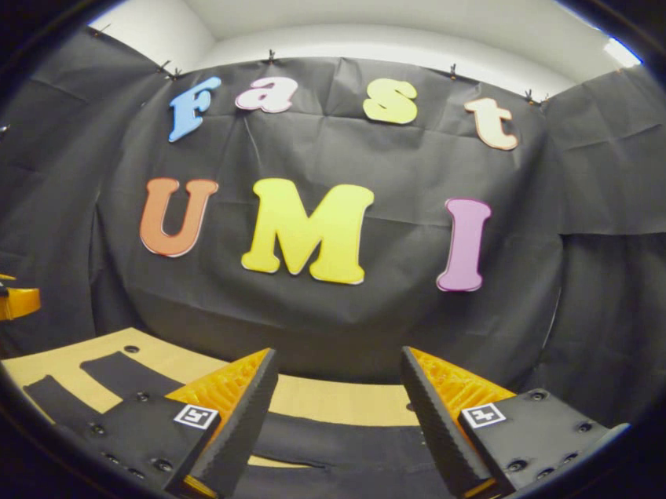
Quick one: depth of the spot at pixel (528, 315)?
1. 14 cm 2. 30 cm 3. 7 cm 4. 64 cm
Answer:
4.
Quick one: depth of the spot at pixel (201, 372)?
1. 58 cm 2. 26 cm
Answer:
1.
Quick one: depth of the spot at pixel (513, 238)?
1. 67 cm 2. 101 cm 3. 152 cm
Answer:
1.
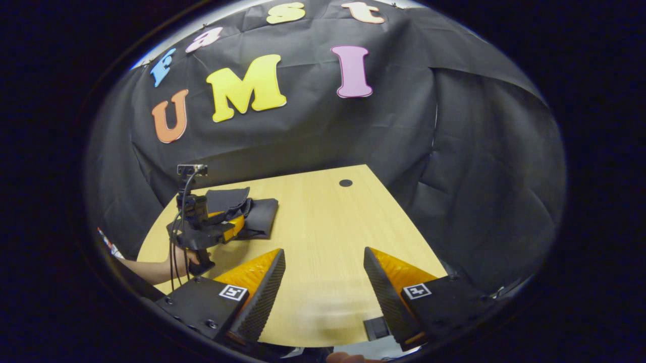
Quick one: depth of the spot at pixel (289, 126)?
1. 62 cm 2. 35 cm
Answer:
1.
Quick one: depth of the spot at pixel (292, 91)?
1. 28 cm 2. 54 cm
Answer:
2.
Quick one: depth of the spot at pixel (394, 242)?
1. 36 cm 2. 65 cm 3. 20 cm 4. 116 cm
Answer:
1.
